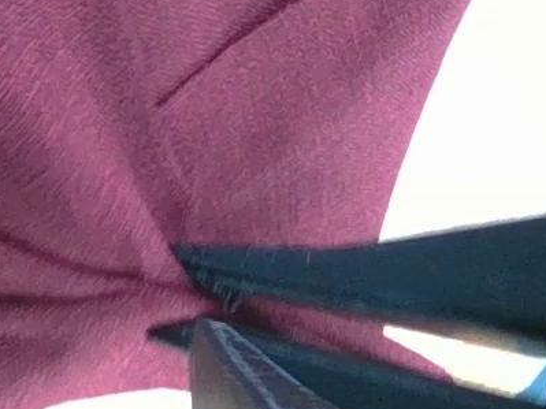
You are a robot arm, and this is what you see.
> Out of pixel <320, 267> and pixel <227, 240>, which is closer in?
Pixel <320, 267>.
> From this vantage point, how far off is pixel <375, 293>?
15.2 centimetres.
> What's the distance from my viewpoint to pixel <207, 264>?
17.3 centimetres.
> Checking: how far is pixel <464, 111> from my camera right now?
32.4 centimetres.
> Can you tell how far pixel <405, 137> is from the camera?
26.4 centimetres.
> depth from camera for pixel <330, 103>
23.1 centimetres.
